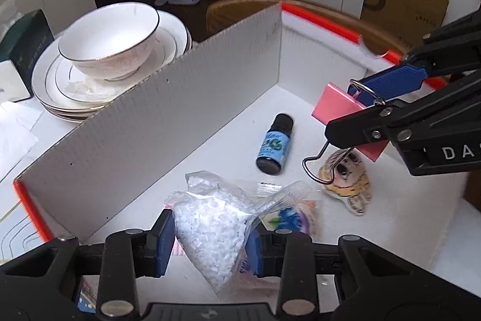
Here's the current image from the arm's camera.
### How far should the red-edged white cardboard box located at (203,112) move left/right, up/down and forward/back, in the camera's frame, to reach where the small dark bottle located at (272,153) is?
Right by 60 mm, down by 37 mm and back by 19 mm

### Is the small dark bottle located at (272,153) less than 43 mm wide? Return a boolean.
True

